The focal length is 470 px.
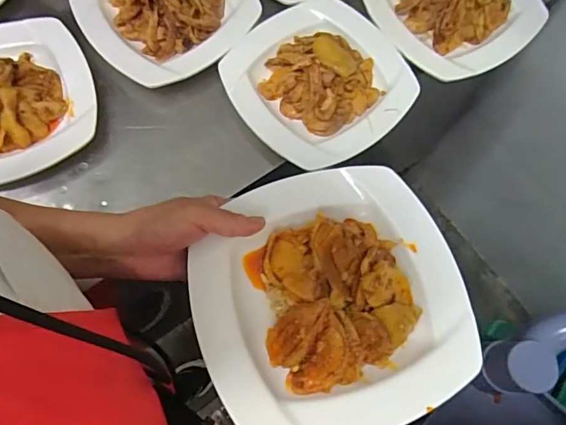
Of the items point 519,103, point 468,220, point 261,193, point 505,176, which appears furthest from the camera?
point 468,220

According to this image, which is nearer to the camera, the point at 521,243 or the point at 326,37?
the point at 326,37

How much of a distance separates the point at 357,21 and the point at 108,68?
0.305 metres

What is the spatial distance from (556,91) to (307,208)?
2.377 feet

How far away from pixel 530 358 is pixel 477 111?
0.718 m

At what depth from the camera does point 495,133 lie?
101.7cm

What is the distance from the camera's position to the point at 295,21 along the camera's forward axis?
22.45 inches

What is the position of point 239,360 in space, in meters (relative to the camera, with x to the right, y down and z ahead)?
(-0.034, 0.114, 0.353)

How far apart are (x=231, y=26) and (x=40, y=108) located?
0.241 metres

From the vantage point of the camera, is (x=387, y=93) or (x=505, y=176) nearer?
(x=387, y=93)

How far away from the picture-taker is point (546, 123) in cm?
93.3

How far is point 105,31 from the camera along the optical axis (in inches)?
21.82

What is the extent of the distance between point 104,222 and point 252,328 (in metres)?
0.142

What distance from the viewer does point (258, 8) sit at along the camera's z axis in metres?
0.567

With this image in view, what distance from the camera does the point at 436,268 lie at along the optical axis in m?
0.370

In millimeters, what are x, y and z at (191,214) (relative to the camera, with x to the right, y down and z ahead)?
(-70, 2, 353)

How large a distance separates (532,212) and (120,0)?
0.975 m

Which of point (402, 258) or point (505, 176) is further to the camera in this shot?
point (505, 176)

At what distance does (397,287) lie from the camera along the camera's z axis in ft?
1.184

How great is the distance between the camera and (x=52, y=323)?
0.621 feet

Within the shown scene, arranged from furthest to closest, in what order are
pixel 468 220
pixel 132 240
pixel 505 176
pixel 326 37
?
pixel 468 220, pixel 505 176, pixel 326 37, pixel 132 240

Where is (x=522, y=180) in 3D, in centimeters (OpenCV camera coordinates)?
(53.7, -7.1, 106.2)

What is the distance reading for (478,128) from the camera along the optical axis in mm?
1035
